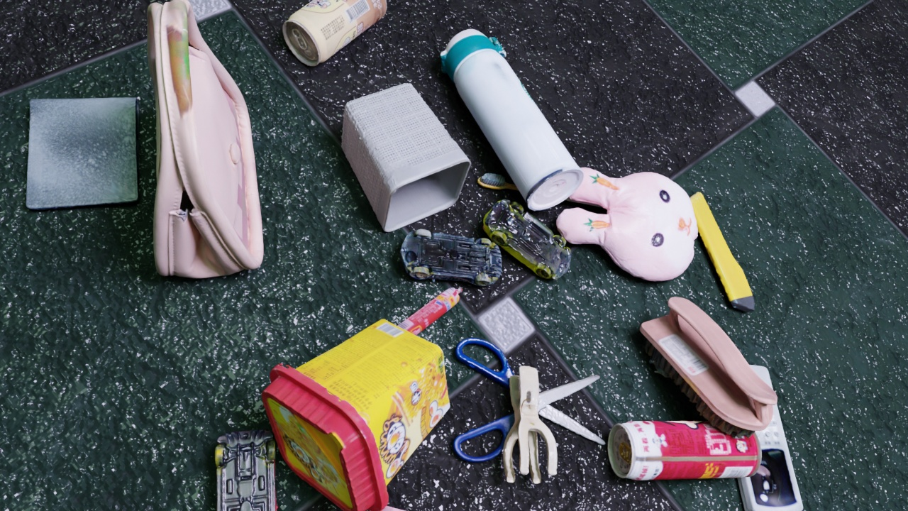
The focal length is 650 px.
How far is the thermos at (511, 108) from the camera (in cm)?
71.6
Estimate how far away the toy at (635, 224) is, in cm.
71.2
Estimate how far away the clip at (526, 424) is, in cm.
59.9
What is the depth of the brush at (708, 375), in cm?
62.5
